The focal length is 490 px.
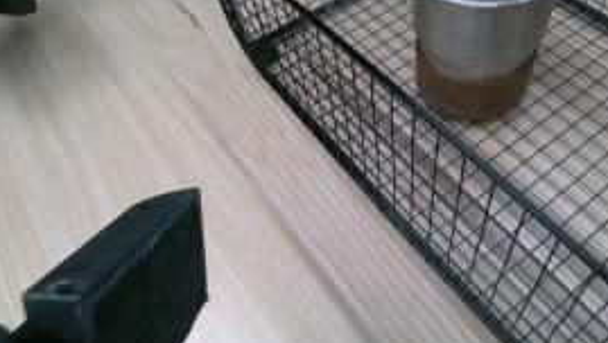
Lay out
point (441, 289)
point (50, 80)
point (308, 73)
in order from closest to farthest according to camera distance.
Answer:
point (441, 289) < point (308, 73) < point (50, 80)

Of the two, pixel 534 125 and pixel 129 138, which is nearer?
pixel 534 125

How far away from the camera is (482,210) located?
254 millimetres

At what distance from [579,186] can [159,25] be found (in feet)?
1.070

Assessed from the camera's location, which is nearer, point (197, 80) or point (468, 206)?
point (468, 206)

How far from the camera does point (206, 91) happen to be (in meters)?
0.348

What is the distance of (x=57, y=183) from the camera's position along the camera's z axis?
325 millimetres

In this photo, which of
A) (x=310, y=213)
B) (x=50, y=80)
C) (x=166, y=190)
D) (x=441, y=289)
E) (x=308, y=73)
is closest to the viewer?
(x=441, y=289)

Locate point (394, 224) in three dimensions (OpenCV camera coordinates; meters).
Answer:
(0.048, 0.028, 0.254)

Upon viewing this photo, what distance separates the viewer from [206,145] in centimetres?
31.9

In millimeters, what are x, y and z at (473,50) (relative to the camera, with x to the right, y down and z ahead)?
(84, -60, 236)

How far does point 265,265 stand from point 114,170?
12.5cm

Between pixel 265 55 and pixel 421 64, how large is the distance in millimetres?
121

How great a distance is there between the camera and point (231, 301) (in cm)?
25.5

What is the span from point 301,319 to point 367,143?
0.111 metres

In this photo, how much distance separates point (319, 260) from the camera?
0.258 metres

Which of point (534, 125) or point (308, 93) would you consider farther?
point (308, 93)

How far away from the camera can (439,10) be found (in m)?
0.225

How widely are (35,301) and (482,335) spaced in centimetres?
20.5

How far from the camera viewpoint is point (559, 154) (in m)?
0.262

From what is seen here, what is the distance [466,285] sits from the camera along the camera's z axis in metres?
0.222

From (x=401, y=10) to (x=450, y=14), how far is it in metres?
0.141

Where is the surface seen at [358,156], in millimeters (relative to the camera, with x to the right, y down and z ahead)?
(32, -8, 284)
